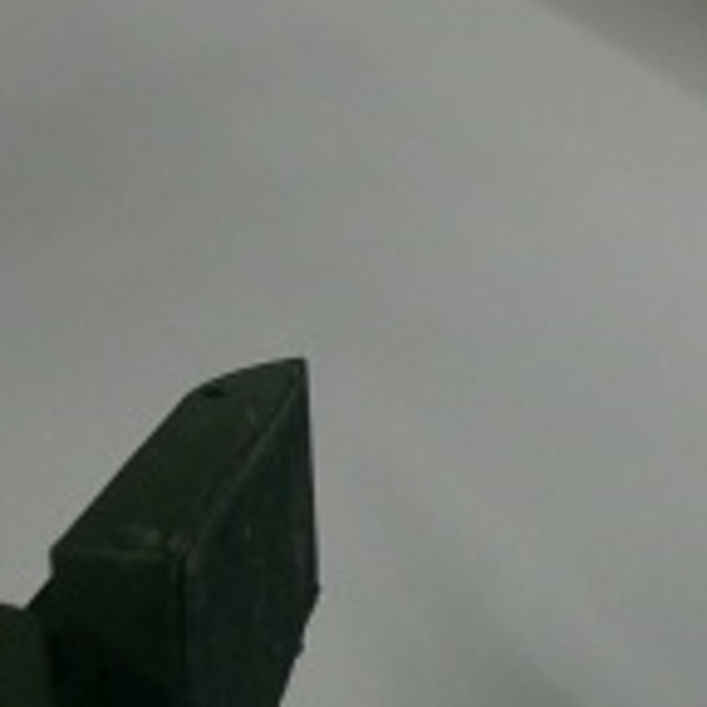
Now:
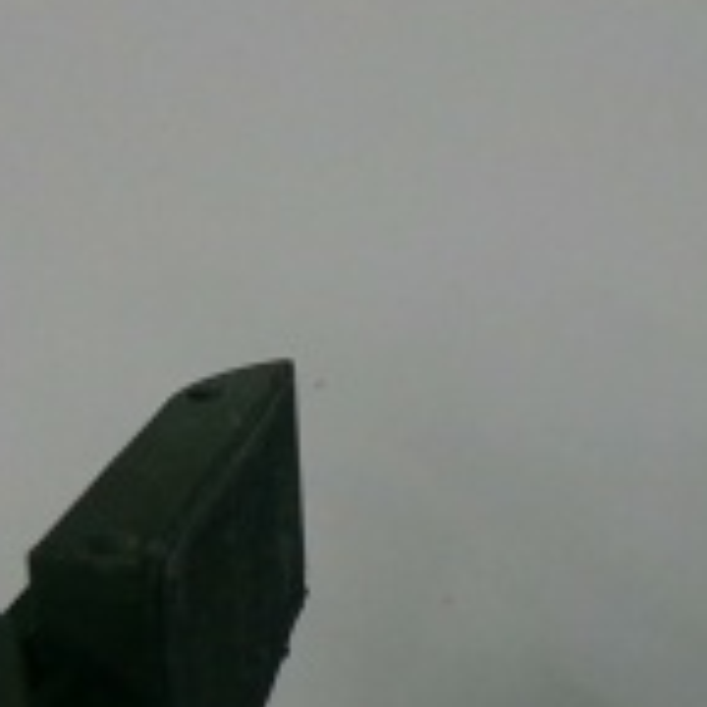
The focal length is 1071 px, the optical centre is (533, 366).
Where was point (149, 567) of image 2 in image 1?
on the gripper
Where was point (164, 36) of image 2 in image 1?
out of view
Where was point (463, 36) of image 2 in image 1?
out of view
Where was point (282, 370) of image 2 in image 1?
on the gripper
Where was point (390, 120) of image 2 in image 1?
out of view
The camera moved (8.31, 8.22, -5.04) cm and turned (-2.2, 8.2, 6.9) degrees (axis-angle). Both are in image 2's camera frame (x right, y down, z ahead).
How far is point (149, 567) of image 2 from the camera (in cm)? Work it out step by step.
In image 1: it moves with the camera, so can't triangulate
Estimated depth ≈ 6.6 cm
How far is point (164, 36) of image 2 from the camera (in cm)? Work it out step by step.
In image 1: out of view, so can't triangulate
Estimated depth ≈ 22.0 cm
